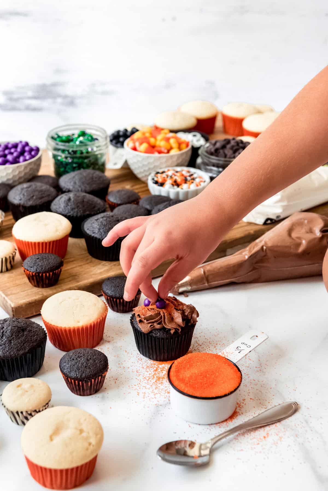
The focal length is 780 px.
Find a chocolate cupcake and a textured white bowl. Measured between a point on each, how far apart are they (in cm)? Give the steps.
Chocolate cupcake: pixel (164, 328), depth ≈ 81.0 cm
Textured white bowl: pixel (154, 161), depth ≈ 117.8 cm
Difference in the image plane ≈ 21.5 cm
Depth difference = 117.8 - 81.0 = 36.8 cm
Straight-line distance = sqrt(difference in the image plane^2 + depth difference^2) = sqrt(21.5^2 + 36.8^2) = 42.6 cm
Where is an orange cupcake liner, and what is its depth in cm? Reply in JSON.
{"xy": [76, 334], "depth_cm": 81.9}
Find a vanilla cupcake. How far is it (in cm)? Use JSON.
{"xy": [74, 319], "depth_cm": 82.1}
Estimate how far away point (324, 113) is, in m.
0.70
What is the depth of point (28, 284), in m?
0.92
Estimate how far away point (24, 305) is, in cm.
88.0
